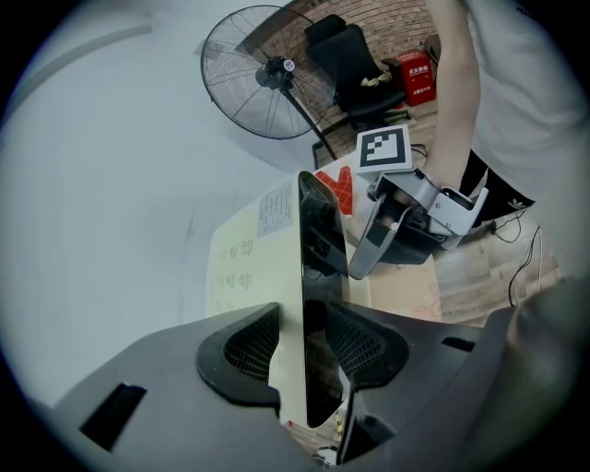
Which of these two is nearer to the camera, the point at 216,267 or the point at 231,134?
the point at 216,267

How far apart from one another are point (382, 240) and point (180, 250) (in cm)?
52.8

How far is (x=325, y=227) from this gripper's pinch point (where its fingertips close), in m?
0.064

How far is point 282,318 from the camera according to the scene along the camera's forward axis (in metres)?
0.099

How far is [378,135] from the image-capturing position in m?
0.139

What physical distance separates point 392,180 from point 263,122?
105.8cm

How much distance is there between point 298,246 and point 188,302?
1.567 feet

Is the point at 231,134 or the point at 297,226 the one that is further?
the point at 231,134

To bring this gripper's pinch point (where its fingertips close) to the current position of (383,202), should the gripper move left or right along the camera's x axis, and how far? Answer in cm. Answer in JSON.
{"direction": "right", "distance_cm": 9.2}

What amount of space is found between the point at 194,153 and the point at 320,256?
25.64 inches

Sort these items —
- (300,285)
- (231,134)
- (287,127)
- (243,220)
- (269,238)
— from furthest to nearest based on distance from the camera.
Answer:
(287,127)
(231,134)
(243,220)
(269,238)
(300,285)

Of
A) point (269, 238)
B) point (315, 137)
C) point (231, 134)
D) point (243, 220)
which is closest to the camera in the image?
point (269, 238)

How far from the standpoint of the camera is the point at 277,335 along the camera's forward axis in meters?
0.094

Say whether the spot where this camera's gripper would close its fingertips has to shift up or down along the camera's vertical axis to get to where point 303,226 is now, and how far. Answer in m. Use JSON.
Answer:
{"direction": "up", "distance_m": 0.059}

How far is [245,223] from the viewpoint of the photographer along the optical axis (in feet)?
0.466

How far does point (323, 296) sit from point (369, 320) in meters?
0.049

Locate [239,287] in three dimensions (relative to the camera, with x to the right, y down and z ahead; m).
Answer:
(-0.059, 0.053, 0.127)

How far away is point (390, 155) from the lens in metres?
0.129

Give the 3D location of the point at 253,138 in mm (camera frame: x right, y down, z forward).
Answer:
(-267, -567, 718)

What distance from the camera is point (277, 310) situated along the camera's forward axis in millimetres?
100

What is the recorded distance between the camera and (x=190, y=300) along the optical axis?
0.358m

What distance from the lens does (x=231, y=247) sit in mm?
147

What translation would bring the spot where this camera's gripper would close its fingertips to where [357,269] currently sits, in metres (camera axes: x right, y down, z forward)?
(0.066, -0.008, 0.056)

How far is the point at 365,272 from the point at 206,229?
512 millimetres

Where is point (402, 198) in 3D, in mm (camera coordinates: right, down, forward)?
(119, -40, 136)

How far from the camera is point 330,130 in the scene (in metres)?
1.375

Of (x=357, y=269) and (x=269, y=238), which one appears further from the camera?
(x=357, y=269)
